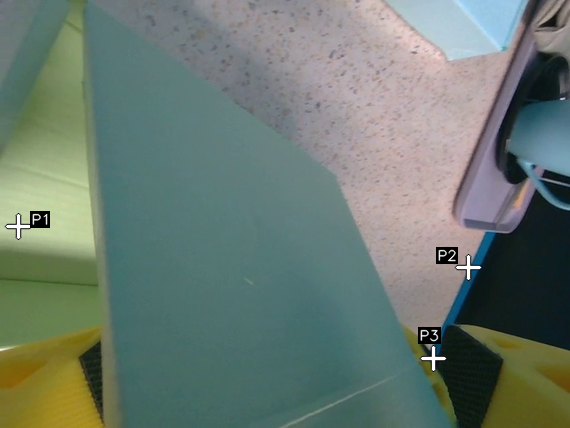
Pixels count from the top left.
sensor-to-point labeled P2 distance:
50.6 centimetres
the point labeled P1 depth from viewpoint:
14.7 centimetres
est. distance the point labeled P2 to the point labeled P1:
53.1 centimetres
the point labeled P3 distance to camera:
17.2 centimetres
